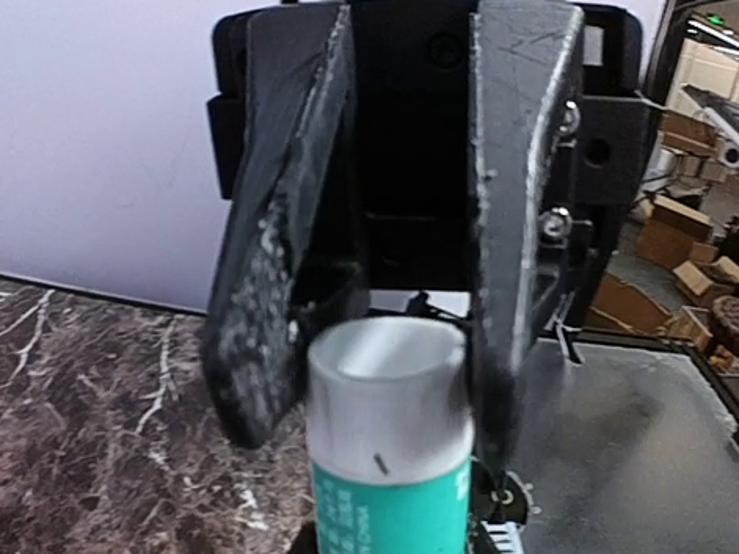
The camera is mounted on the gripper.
What depth does the camera see pixel (66, 244) at? Depth: 66 cm.
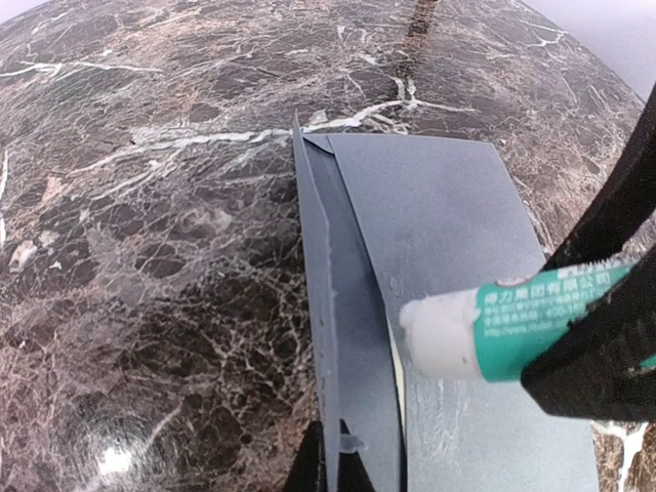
What depth does the camera see pixel (599, 151) at? Depth: 20 cm.
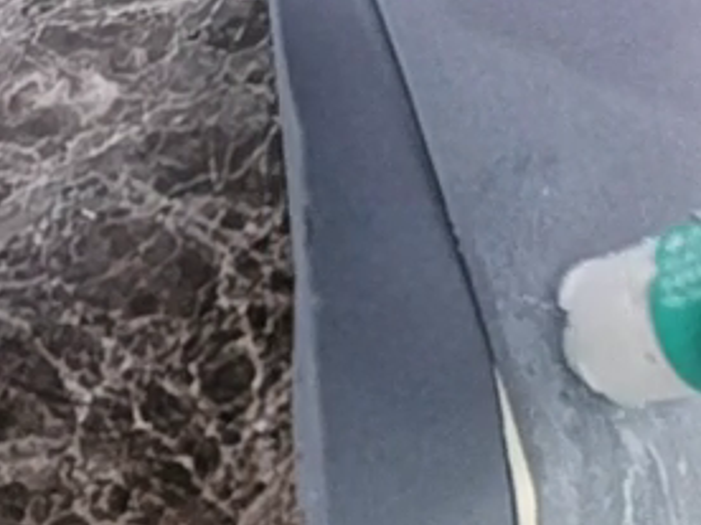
What depth does the camera see pixel (654, 379) at? Depth: 10 cm.
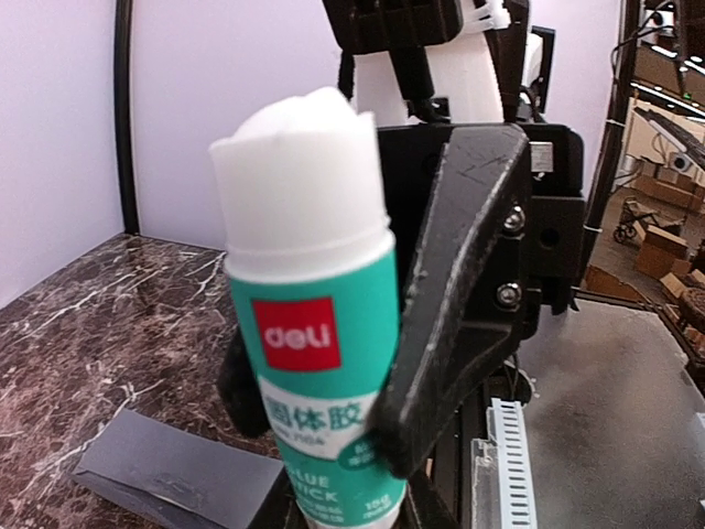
What depth does the camera see pixel (216, 64) at? Depth: 66 cm.
